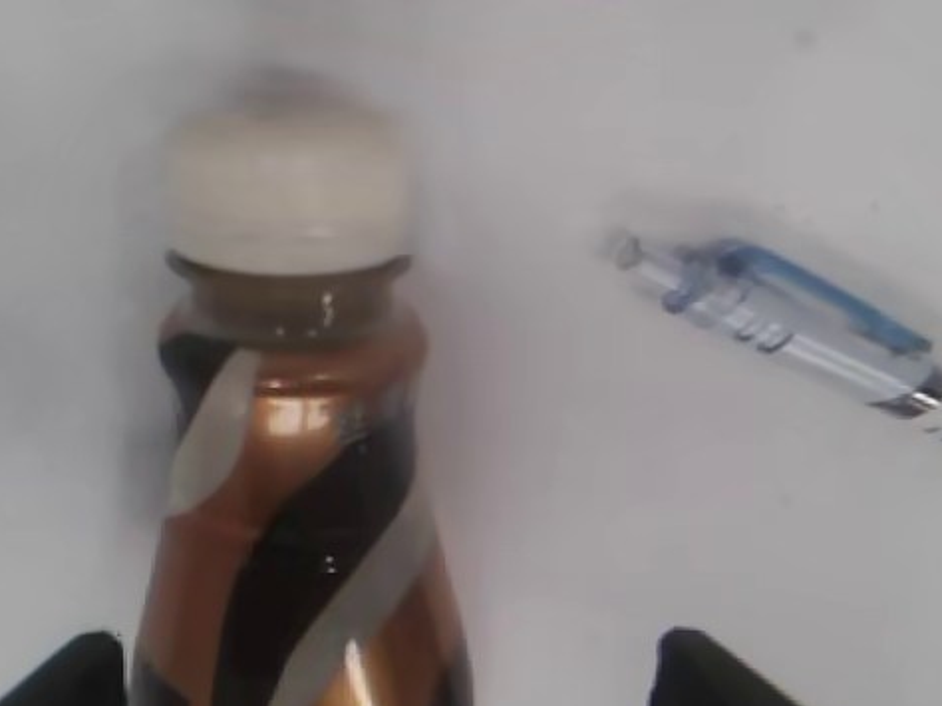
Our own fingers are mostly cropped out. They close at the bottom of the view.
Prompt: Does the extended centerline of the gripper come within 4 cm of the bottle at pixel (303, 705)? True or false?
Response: True

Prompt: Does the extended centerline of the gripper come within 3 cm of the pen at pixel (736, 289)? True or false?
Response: False

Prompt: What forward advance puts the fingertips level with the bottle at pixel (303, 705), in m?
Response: About 0.012 m

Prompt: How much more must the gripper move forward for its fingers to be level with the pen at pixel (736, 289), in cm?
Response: About 5.7 cm

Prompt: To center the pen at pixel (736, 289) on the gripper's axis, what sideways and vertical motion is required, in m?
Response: 0.056 m right / 0.039 m up

